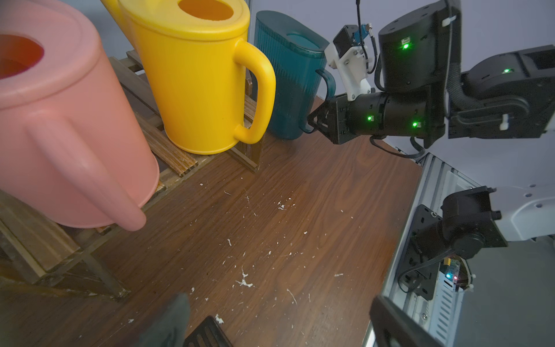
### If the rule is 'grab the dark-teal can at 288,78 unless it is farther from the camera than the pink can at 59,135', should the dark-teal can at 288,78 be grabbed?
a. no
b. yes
a. no

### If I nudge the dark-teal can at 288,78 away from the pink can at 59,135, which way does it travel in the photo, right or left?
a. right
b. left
a. right

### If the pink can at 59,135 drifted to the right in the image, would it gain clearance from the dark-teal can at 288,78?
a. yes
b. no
b. no

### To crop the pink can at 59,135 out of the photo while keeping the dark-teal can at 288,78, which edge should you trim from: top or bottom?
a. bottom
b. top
a. bottom

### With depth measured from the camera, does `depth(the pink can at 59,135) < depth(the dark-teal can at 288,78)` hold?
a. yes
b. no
a. yes

